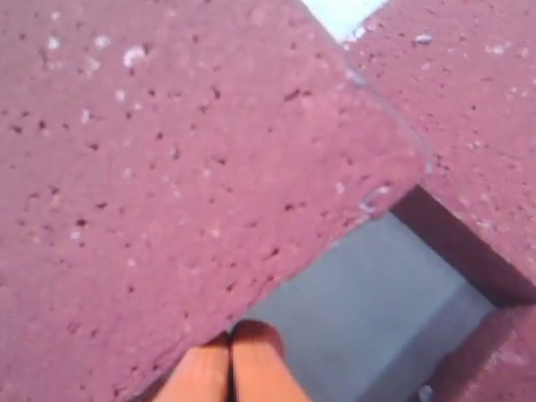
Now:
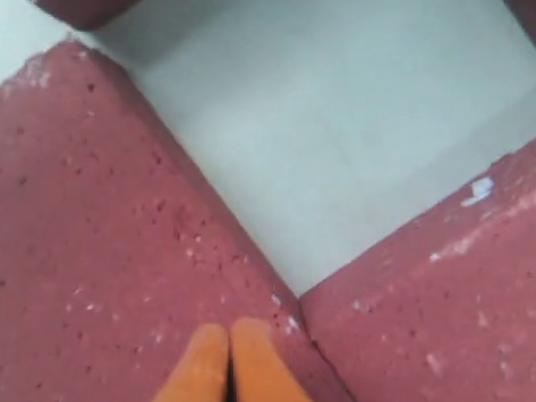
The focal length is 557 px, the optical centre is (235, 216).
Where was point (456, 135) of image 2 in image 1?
[398, 344]
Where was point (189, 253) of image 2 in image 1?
out of view
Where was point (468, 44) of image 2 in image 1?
[388, 267]
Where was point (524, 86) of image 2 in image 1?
[444, 294]
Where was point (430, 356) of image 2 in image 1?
out of view
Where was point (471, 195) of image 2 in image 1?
out of view
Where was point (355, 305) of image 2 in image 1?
out of view
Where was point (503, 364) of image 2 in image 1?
out of view
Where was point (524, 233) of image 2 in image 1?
out of view
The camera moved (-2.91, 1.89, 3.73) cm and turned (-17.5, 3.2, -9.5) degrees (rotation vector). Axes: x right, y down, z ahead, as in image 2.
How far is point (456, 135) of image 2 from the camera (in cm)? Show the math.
Match in image 1: (398, 344)
Lens distortion: small
Without the rotation = (398, 344) rotated by (17.5, -3.2, 9.5) degrees = (352, 193)
Disparity in x = 352 - 456 = -104 px
Pixels from centre = 352 - 235 = 117 px
Depth = (focal length * move right - pixels from centre * move ahead) / disparity = (557 * (-2.91) - 117 * 3.73) / (-104) = (-1620.87 - 436.41) / (-104) = -2057.28 / (-104) = 19.8 cm
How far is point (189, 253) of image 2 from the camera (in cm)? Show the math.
Match in image 1: out of view, so can't triangulate
Estimated depth ≈ 16.1 cm
